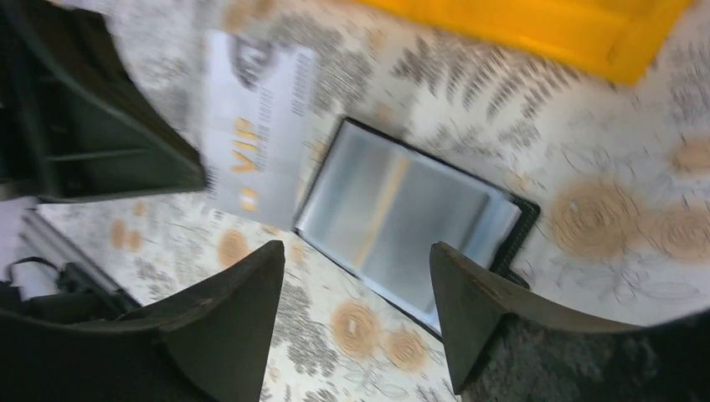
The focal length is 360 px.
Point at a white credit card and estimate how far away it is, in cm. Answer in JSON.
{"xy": [259, 69], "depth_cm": 15.9}
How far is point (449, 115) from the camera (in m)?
0.245
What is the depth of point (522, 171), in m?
0.219
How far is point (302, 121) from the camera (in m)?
0.162
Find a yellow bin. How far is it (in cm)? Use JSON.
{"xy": [602, 35], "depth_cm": 17.0}
